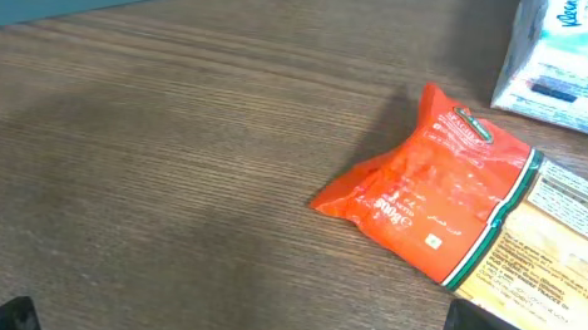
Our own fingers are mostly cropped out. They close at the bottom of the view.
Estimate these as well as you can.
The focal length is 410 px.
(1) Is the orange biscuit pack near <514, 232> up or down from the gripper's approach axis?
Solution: Down
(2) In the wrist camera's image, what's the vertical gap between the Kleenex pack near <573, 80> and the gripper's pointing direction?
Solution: Up: 3cm
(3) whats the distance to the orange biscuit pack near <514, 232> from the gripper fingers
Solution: 13cm
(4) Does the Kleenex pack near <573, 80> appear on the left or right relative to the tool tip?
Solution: Right
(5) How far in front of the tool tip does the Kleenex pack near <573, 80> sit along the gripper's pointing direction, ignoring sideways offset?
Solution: 13cm
